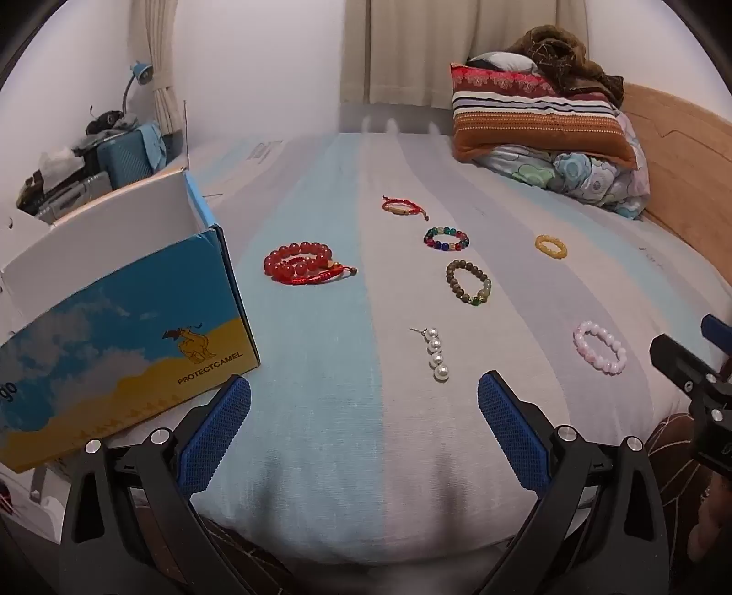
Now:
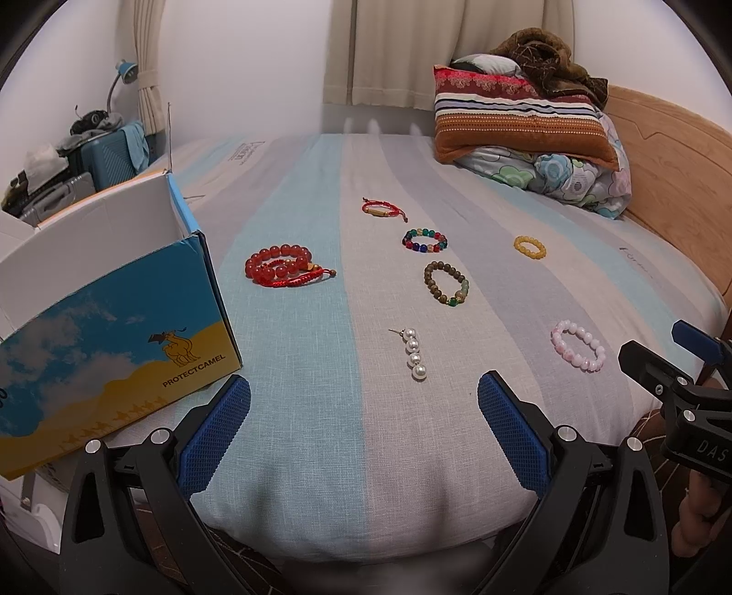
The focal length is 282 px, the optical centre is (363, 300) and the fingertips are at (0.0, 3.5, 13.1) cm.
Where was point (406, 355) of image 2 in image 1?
[428, 355]
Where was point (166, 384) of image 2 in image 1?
[181, 382]
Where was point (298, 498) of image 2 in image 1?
[313, 499]
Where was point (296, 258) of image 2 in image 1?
[316, 255]
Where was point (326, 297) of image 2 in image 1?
[346, 295]
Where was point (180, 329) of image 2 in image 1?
[196, 325]
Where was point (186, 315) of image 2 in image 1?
[202, 311]
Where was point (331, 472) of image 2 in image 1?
[349, 474]
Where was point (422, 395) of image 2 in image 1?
[444, 395]
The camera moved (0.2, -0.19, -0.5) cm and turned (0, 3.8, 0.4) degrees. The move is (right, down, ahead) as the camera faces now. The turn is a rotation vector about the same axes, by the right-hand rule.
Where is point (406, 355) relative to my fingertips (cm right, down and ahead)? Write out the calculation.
Match in image 1: (428, 355)
Lens distortion: small
With the camera's turn undone = (428, 355) rotated by (0, -3.8, -0.4) degrees = (409, 354)
Shift in x = 409 - 406 = 3 px, too small to triangulate
Depth ≈ 22.8 cm
Right of the camera = (x - centre x) · depth / focal length = (406 - 363) · 22.8 / 282 = 3.5 cm
Down from the camera = (y - centre y) · depth / focal length = (355 - 300) · 22.8 / 282 = 4.4 cm
Offset = (right, down, depth) - fingertips = (3.5, 4.4, 22.8) - (0.0, 3.5, 13.1) = (3.5, 0.9, 9.7) cm
Between the fingers? no
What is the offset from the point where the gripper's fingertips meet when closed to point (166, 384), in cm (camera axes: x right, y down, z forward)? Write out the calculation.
Match in image 1: (181, 382)
Lens distortion: too large to triangulate
Depth ≈ 16.2 cm
Right of the camera ≈ -14.4 cm
Down from the camera ≈ 6.1 cm
Offset = (right, down, depth) - fingertips = (-14.4, 6.1, 16.2) - (0.0, 3.5, 13.1) = (-14.4, 2.6, 3.1) cm
Between the fingers? no
